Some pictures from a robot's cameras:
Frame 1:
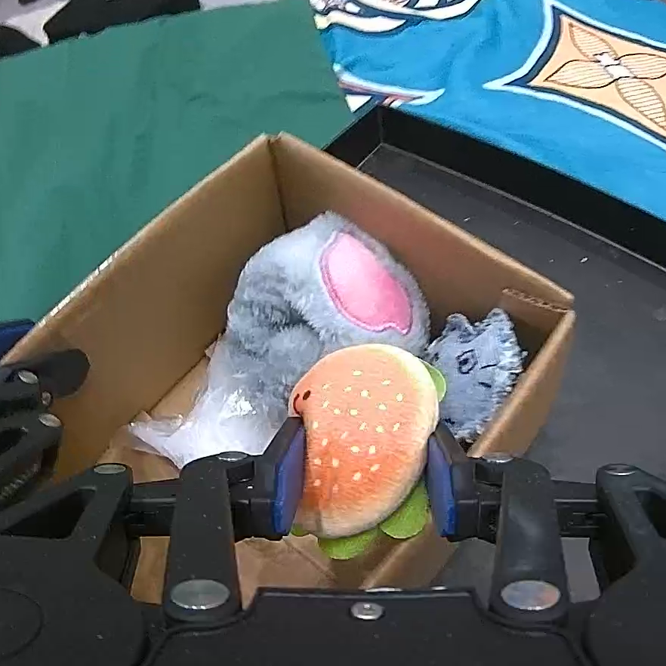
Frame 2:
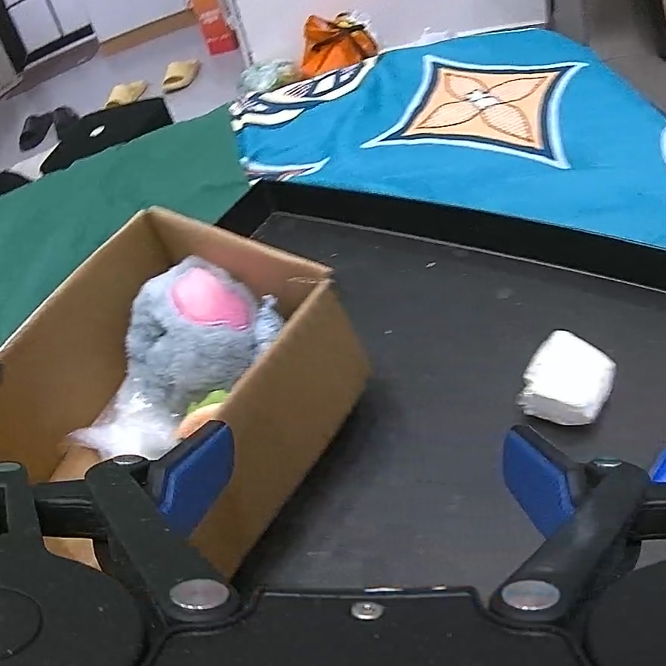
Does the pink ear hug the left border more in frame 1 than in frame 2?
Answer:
no
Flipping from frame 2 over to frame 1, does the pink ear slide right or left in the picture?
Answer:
right
